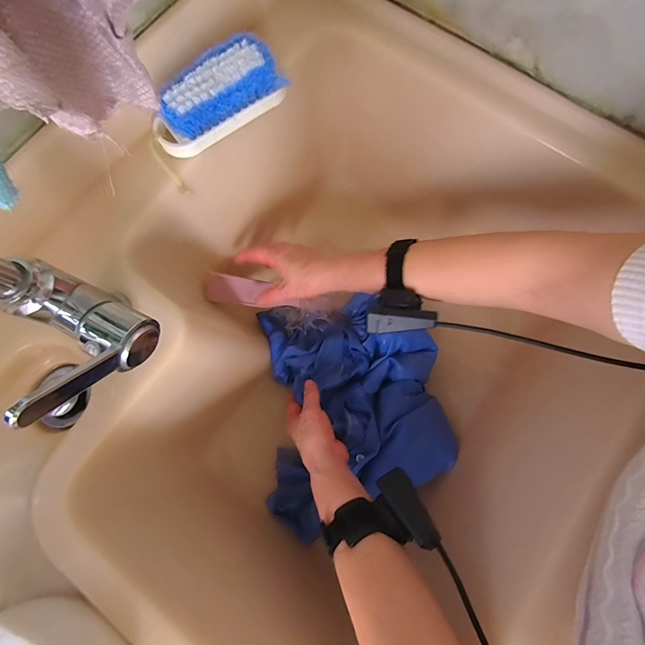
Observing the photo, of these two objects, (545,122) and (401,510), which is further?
(545,122)

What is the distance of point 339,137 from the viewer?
1.684 feet

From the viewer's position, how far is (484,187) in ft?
1.51

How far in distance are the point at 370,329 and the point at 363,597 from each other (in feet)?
0.75

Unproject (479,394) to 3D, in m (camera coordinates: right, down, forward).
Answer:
(0.225, 0.103, 0.499)

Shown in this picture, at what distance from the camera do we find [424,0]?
1.246 feet

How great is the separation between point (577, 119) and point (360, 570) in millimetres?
485

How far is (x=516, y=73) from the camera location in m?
0.38

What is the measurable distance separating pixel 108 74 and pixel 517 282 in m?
0.31

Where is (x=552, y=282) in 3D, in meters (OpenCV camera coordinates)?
(0.179, -0.031, 0.270)

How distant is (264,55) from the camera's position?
0.34 meters

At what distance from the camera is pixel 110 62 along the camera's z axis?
0.17m

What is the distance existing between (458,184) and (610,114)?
6.56 inches

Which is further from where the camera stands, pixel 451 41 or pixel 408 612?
pixel 451 41

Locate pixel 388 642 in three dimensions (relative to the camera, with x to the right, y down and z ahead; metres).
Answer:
(0.046, 0.224, 0.243)

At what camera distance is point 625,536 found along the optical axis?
0.678ft

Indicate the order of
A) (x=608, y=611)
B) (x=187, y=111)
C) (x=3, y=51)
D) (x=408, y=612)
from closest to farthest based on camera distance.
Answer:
(x=3, y=51) → (x=608, y=611) → (x=408, y=612) → (x=187, y=111)

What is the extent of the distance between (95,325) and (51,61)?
16.1 centimetres

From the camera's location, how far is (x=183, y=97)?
0.33 m

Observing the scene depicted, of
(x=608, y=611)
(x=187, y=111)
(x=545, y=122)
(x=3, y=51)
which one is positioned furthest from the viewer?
(x=545, y=122)

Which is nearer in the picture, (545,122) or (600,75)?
(600,75)

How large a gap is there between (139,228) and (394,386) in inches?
14.24

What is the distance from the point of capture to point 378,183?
1.811 ft
